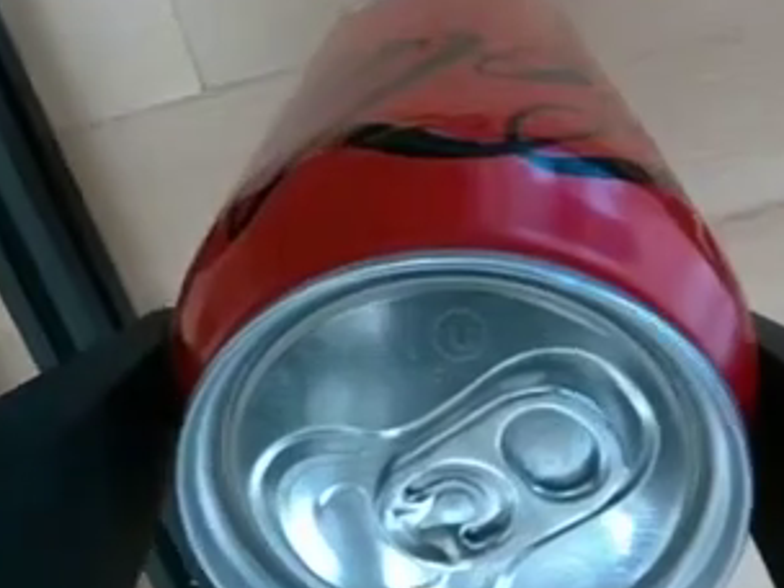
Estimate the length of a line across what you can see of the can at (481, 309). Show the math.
True span ≈ 5.6 cm
Edge pixels: (179, 309), (746, 309)
Apparent span = 746 − 179 = 567 px
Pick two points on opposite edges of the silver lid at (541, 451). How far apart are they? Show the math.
True span ≈ 5.3 cm
Edge pixels: (181, 451), (746, 451)
Apparent span = 746 − 181 = 565 px
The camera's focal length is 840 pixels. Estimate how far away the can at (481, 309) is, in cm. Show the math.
Depth = focal length × true span ÷ apparent span = 840 × 5.6 ÷ 567 = 8.3 cm
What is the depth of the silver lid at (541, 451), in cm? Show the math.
Depth = focal length × true span ÷ apparent span = 840 × 5.3 ÷ 565 = 7.9 cm
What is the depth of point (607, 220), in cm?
7.5
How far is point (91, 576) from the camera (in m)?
0.078
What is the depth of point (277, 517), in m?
0.082
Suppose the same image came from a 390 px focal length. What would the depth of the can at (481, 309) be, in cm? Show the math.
Depth = focal length × true span ÷ apparent span = 390 × 5.6 ÷ 567 = 3.9 cm
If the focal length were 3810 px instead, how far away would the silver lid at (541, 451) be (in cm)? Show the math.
Depth = focal length × true span ÷ apparent span = 3810 × 5.3 ÷ 565 = 35.7 cm
